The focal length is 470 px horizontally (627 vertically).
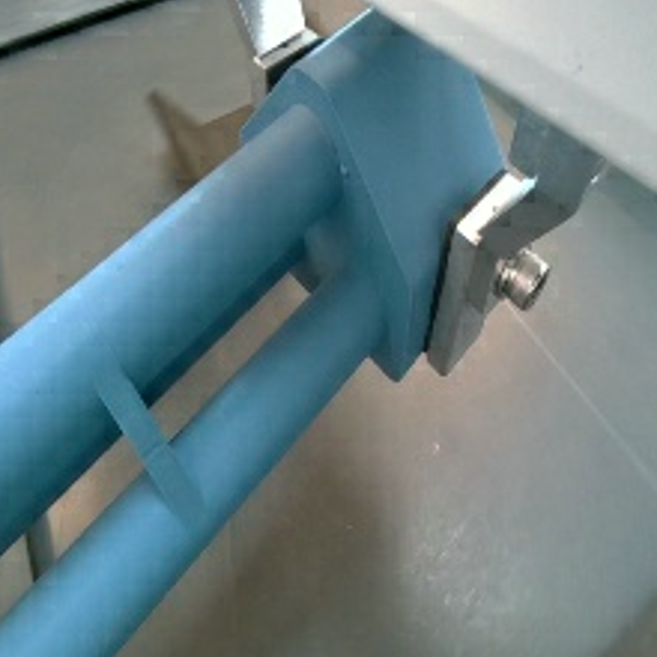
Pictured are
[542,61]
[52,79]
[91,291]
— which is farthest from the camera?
[52,79]

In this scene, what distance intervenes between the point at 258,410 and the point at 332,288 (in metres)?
0.031

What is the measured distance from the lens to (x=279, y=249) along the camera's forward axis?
109 millimetres

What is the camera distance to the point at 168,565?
0.095 metres

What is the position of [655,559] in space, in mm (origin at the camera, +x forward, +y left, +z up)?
(194, -140, -74)

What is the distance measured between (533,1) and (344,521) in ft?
0.570

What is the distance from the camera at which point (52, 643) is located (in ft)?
0.279

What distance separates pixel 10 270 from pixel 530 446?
12.00 inches

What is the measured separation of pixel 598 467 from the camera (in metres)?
0.215

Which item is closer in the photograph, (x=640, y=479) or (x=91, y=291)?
(x=91, y=291)

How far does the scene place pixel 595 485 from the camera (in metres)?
0.210

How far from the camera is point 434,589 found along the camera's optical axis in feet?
0.627

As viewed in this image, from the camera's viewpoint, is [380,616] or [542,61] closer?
[542,61]

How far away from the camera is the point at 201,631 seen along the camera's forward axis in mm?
186

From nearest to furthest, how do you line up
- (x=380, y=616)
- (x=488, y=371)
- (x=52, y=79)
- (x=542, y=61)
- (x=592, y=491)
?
(x=542, y=61) < (x=380, y=616) < (x=592, y=491) < (x=488, y=371) < (x=52, y=79)

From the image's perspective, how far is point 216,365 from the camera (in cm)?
24.8

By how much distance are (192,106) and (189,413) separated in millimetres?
209

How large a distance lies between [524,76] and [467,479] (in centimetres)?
17.2

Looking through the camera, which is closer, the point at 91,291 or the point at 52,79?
the point at 91,291

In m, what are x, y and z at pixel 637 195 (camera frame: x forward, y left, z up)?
(0.304, -0.203, 0.065)

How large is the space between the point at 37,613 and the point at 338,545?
132mm

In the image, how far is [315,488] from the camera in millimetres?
214

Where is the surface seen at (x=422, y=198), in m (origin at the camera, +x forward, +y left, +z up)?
(0.116, -0.023, 0.024)
